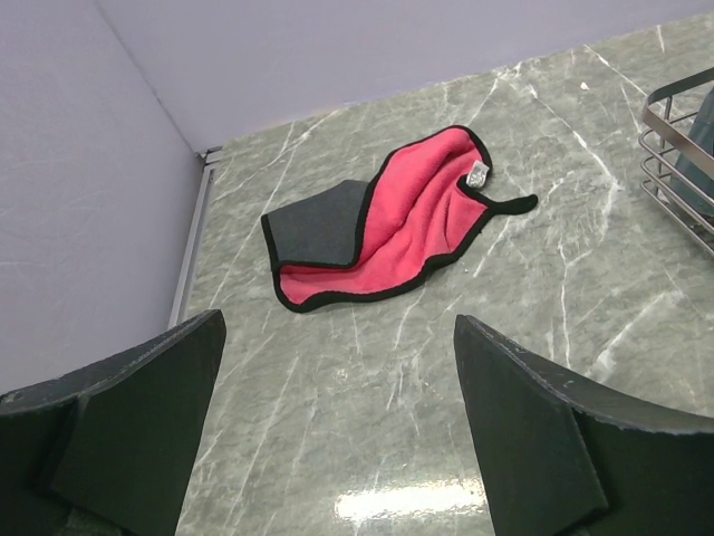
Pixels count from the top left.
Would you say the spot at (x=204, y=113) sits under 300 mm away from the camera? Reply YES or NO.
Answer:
NO
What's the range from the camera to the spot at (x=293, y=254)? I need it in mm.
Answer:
Approximately 472 mm
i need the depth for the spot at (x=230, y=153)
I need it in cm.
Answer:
Approximately 64.9 cm
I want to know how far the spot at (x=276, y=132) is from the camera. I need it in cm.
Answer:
Approximately 65.2 cm
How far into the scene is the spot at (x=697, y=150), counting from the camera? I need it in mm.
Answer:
Approximately 311 mm
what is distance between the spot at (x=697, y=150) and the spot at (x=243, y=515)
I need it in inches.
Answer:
Approximately 17.3 in
